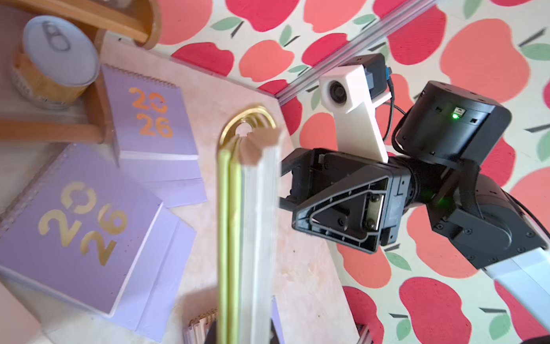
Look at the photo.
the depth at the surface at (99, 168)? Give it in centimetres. 30.3 cm, roughly.
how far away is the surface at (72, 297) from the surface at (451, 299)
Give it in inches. That's roughly 32.9 in.
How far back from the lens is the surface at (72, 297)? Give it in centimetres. The depth is 23.9 cm.
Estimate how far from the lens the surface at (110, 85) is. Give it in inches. 14.2 in, roughly.
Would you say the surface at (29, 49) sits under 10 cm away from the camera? no
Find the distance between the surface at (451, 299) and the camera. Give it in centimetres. Somewhere near 73.9 cm.
